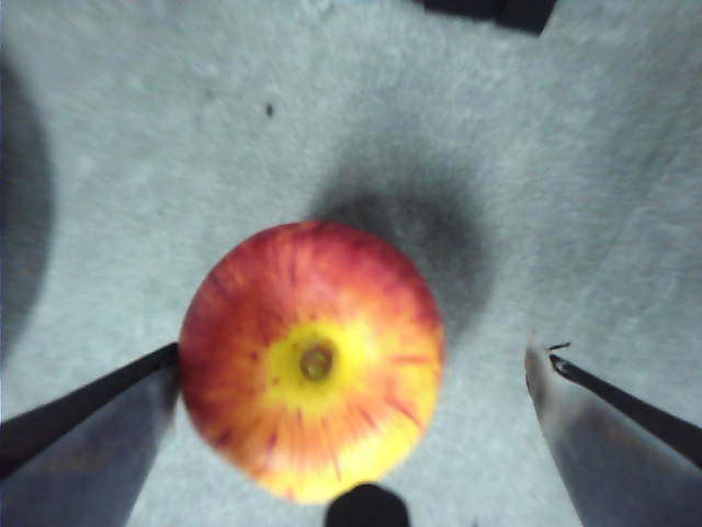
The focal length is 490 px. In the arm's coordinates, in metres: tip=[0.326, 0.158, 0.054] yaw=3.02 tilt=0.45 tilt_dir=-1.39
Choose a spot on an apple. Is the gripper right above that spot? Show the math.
Apple: at (310, 343)
Going straight down, the gripper lands at: (359, 357)
Gap right in the picture ~ -0.009 m
Gap up in the picture ~ 0.005 m
Picture right, in the arm's axes = (cos(yaw), sin(yaw)) = (cos(3.02), sin(3.02)) = (-0.993, 0.121)
Picture up, in the arm's axes = (-sin(yaw), cos(yaw)) = (-0.121, -0.993)
Move = gap right * picture right + gap up * picture up = -0.009 * (-0.993, 0.121) + 0.005 * (-0.121, -0.993) = (0.008, -0.006) m
Target = tip + move = (0.326, 0.158) + (0.008, -0.006) = (0.334, 0.152) m
Length of the move = sqrt(0.008**2 + (-0.006)**2) = 0.010 m
Lined up (within 0.02 m)? 0.010 < 0.02, so yes
